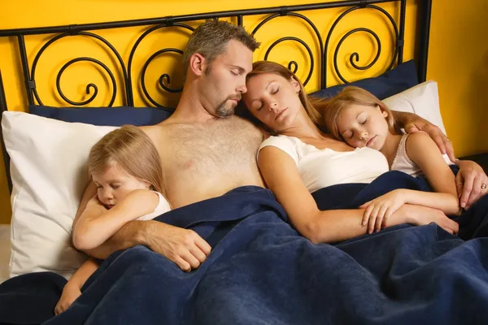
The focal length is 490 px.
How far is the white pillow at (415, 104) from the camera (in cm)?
208.4
